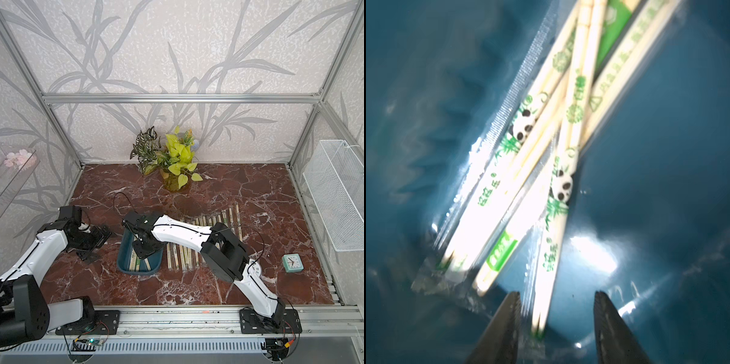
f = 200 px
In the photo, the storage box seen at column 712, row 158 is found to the right of the gripper.
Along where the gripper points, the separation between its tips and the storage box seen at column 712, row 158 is 0.03 metres.
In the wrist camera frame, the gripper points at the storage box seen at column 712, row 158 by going up.
